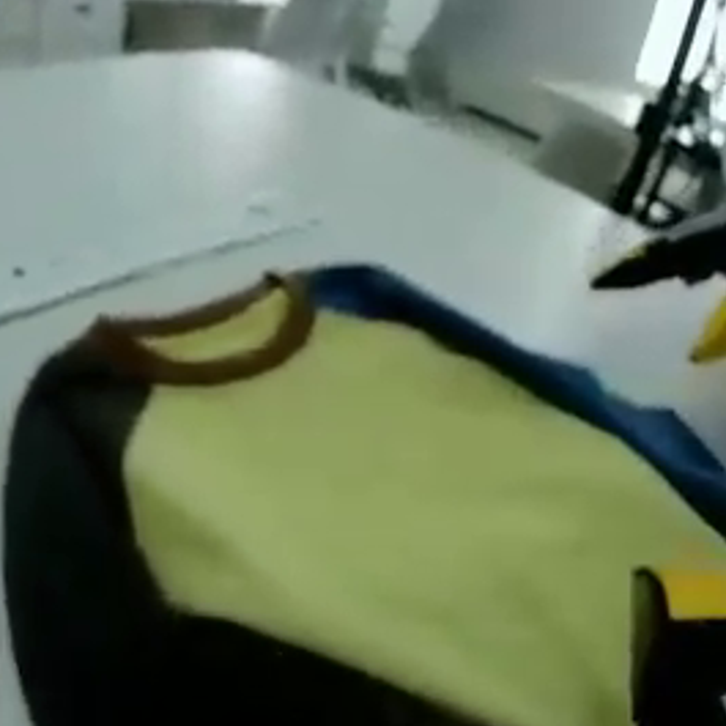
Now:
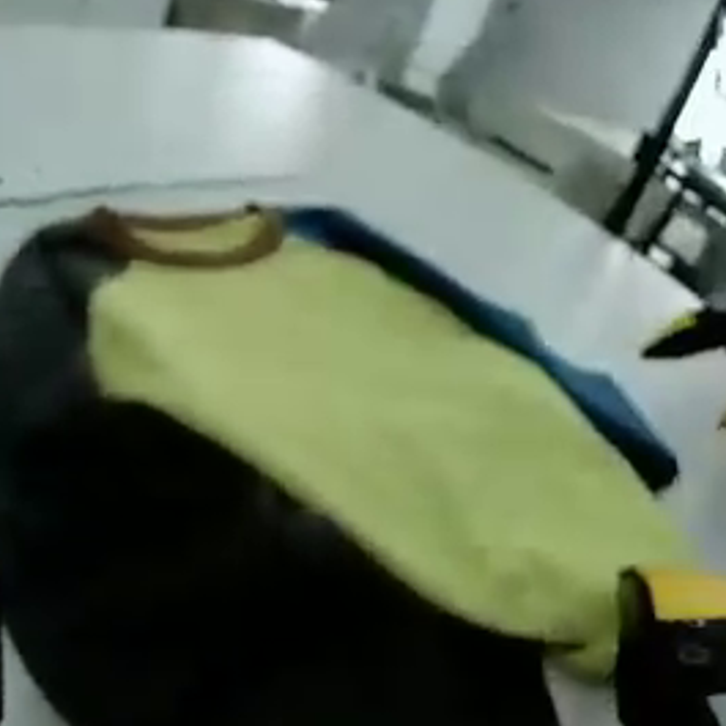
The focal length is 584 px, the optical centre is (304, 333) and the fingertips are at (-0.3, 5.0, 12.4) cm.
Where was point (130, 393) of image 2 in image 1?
[200, 603]
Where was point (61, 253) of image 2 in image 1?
[74, 395]
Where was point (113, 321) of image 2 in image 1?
[154, 490]
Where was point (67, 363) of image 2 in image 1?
[115, 563]
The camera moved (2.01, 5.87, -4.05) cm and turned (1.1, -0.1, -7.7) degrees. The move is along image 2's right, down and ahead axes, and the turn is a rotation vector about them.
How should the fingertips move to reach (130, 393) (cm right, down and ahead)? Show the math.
Same point in image 1: (200, 603)
Lens distortion: too large to triangulate
Estimated depth ~ 20.3 cm
Right of the camera ~ -6.3 cm
Down from the camera ~ 2.1 cm
Offset = (right, down, depth) - fingertips = (-6.3, 2.1, 20.3) - (-0.3, 5.0, 12.4) = (-6.0, -2.9, 7.9) cm
If I closed now, would that point be between the fingertips? no
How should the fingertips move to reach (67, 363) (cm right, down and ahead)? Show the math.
Same point in image 1: (115, 563)
Lens distortion: too large to triangulate
Estimated depth ~ 21.1 cm
Right of the camera ~ -9.1 cm
Down from the camera ~ 1.1 cm
Offset = (right, down, depth) - fingertips = (-9.1, 1.1, 21.1) - (-0.3, 5.0, 12.4) = (-8.8, -3.9, 8.7) cm
If I closed now, would that point be between the fingertips? no
